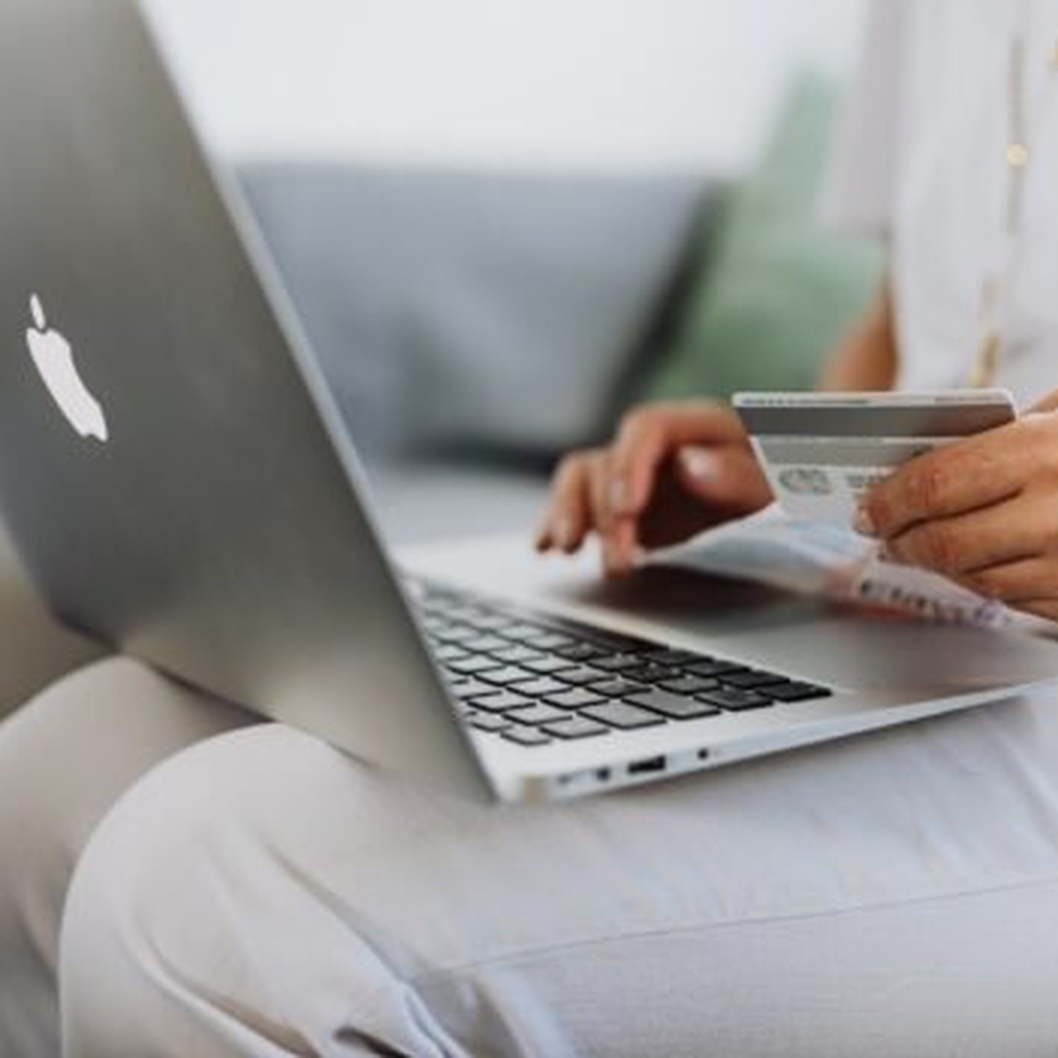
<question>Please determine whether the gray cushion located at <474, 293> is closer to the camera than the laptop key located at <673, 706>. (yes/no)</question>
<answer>No.</answer>
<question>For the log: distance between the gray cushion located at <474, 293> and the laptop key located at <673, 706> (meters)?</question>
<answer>1.10</answer>
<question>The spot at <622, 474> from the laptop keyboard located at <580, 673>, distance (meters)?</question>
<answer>0.22</answer>
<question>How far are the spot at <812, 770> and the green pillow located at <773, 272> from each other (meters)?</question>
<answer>1.09</answer>
